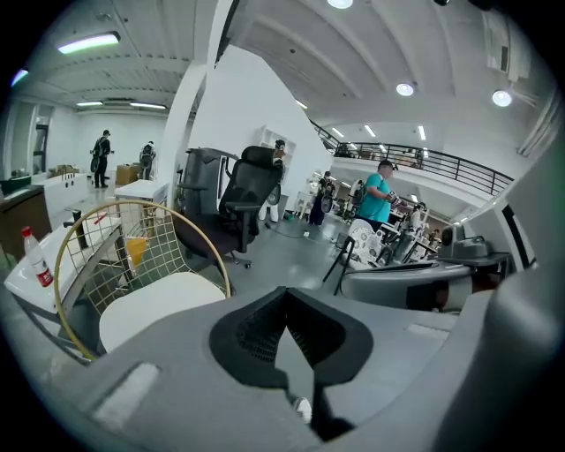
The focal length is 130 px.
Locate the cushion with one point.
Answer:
[147,307]

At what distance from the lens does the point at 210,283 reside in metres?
0.440

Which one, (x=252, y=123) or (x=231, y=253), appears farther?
(x=252, y=123)

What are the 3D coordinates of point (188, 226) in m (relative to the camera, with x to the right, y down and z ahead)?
(-0.650, 0.023, 0.796)

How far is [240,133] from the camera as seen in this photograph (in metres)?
2.365

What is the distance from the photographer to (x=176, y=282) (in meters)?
0.379

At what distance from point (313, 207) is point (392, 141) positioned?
473.5 centimetres

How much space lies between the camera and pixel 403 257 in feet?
7.993

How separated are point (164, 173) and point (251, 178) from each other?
1377 mm

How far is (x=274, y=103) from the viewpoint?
7.882 ft

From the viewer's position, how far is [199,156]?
1.288 meters

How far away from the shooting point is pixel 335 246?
7.880ft

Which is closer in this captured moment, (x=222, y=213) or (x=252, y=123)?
(x=222, y=213)

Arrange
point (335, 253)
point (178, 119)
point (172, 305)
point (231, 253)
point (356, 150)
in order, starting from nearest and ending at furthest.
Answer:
point (172, 305)
point (231, 253)
point (178, 119)
point (335, 253)
point (356, 150)

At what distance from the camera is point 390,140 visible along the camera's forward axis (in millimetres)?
4035

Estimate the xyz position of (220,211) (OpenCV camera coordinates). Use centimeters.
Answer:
(-58.1, -10.7, 114.5)

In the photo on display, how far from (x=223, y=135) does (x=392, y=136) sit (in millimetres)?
5940

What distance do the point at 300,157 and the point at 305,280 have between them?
296.3 cm
